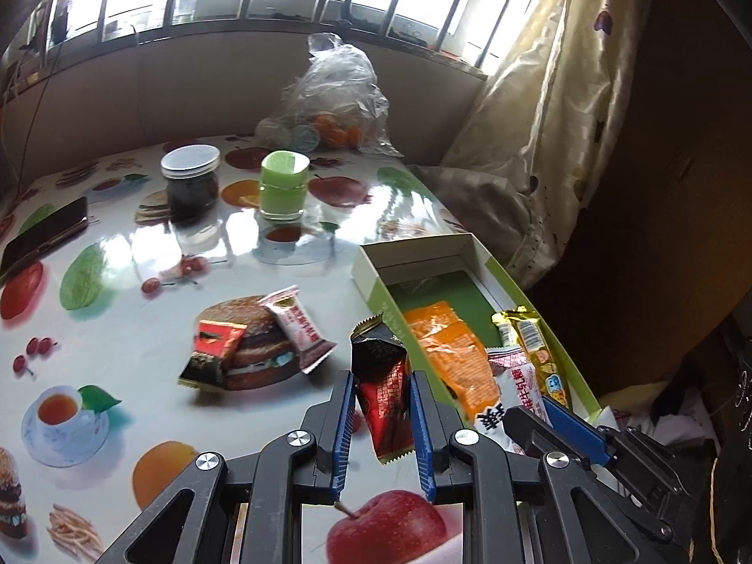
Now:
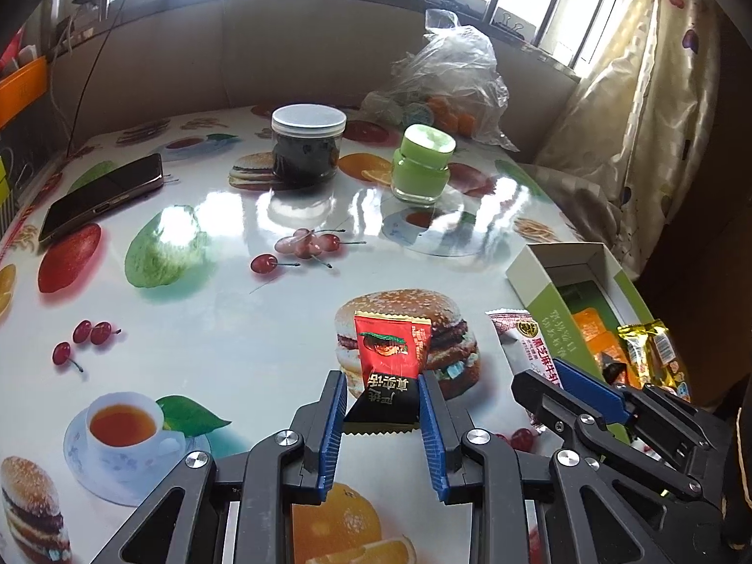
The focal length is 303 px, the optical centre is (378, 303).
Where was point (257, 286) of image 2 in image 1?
[146, 303]
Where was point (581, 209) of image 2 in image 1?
[487, 203]
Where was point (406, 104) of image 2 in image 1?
[294, 126]
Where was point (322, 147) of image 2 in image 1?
[201, 183]
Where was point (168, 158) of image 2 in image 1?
[93, 200]
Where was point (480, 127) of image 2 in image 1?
[361, 139]
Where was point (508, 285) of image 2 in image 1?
[353, 284]
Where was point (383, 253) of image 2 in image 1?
[240, 267]
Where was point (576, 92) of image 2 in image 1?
[483, 90]
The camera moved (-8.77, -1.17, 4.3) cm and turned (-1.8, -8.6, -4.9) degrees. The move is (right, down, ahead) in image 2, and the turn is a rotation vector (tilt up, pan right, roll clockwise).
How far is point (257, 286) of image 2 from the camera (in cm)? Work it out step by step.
Same point in image 1: (146, 303)
Lens distortion: too large to triangulate
Depth by eye ~ 18.6 cm
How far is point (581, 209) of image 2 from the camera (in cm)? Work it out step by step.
Same point in image 1: (487, 203)
Lens distortion: too large to triangulate
Depth by eye ~ 51.9 cm
